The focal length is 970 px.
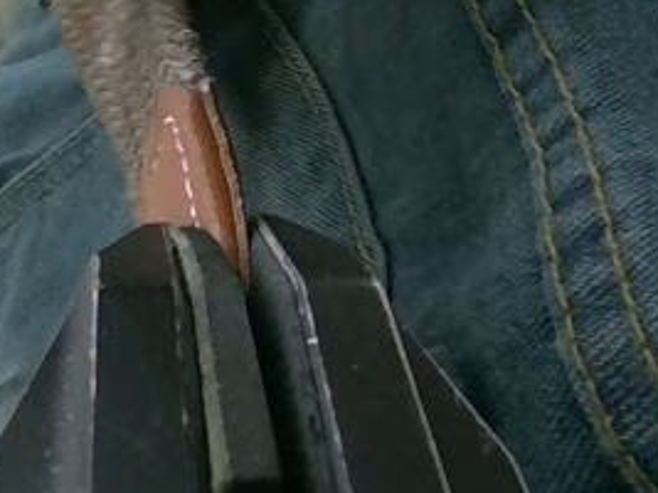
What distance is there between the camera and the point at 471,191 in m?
0.152

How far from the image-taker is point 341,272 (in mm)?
80

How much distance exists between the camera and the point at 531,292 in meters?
0.134

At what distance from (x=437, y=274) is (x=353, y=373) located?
0.274 ft

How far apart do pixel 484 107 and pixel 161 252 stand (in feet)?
0.287

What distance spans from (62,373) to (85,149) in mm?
227

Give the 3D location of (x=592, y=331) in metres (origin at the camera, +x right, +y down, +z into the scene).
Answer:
(0.031, 0.010, 0.123)

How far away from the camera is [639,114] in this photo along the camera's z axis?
133mm

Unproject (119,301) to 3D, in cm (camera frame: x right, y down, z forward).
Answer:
(-1.6, 0.4, 7.1)

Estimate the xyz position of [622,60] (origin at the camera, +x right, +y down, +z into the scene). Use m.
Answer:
(0.039, -0.026, 0.138)

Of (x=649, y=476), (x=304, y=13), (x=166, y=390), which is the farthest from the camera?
(x=304, y=13)

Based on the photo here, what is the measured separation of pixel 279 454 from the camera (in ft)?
0.227

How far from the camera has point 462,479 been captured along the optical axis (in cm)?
6.5

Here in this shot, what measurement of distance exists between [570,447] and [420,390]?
5.8cm

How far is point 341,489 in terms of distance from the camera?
6.2 cm

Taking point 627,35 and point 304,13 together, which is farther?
point 304,13

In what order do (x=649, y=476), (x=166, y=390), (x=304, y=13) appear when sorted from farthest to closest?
(x=304, y=13), (x=649, y=476), (x=166, y=390)

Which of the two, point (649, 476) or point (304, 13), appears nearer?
point (649, 476)

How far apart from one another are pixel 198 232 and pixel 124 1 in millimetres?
73

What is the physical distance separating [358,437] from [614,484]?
0.065 metres

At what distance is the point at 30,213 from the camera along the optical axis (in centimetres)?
29.5

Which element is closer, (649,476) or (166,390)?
(166,390)

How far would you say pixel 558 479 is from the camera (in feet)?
0.406
